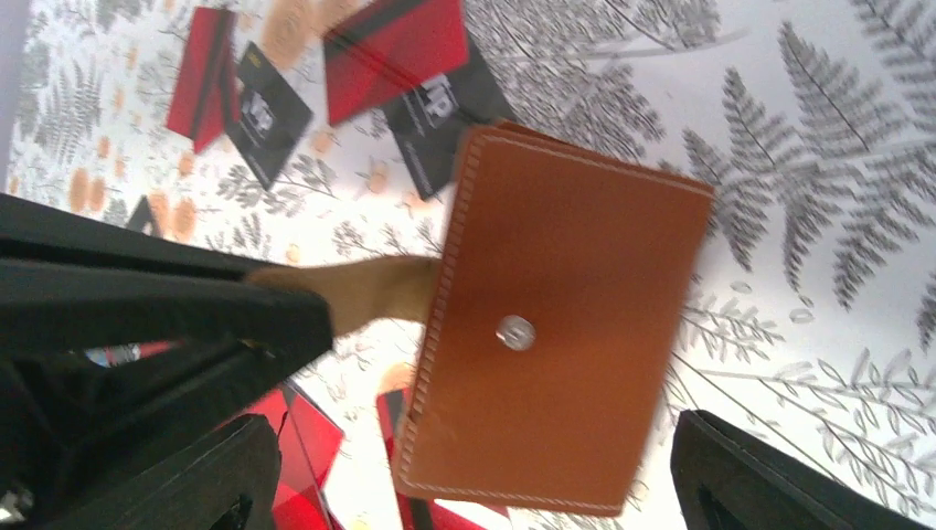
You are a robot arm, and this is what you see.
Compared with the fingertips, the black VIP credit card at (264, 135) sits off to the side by 12.6 centimeters left.
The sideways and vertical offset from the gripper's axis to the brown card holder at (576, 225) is 2.6 centimeters right and 2.7 centimeters up.
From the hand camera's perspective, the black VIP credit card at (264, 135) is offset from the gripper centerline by 2.5 centimeters up.
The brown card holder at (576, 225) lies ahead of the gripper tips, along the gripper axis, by 5.1 centimeters.
